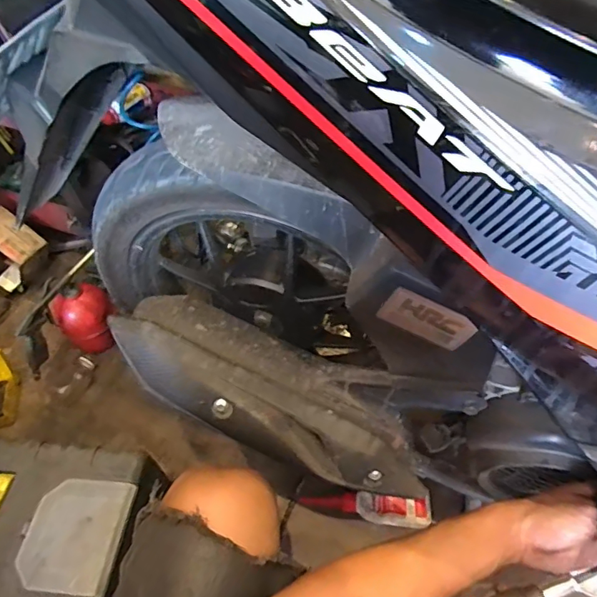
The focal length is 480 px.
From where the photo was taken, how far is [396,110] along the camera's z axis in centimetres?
20.6

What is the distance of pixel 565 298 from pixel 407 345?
0.225 meters

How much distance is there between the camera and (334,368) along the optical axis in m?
0.529

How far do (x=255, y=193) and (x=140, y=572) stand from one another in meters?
0.340

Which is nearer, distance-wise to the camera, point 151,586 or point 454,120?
point 454,120

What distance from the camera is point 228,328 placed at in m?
0.526

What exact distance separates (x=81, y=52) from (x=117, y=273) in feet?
1.113

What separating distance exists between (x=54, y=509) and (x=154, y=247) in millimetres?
344

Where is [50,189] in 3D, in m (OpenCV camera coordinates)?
(-0.335, -0.147, 0.651)

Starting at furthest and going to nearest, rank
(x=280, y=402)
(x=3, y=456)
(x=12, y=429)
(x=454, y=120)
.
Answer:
(x=12, y=429), (x=3, y=456), (x=280, y=402), (x=454, y=120)

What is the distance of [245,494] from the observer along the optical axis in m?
0.436

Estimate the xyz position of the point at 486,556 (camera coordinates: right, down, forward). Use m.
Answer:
(0.162, 0.222, 0.414)

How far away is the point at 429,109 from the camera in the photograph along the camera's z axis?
0.649ft

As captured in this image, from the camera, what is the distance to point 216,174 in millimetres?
432

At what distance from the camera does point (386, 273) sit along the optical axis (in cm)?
40.1

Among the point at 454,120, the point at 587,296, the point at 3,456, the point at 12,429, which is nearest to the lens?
the point at 454,120

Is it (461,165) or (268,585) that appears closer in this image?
(461,165)

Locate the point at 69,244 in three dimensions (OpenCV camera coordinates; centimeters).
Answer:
(-52.1, -12.3, 109.7)

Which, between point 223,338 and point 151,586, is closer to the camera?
point 151,586

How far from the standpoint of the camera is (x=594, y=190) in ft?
0.642

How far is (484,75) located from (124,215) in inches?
17.84

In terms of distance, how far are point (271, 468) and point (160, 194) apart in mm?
505

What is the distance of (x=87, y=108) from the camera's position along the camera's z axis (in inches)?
21.68
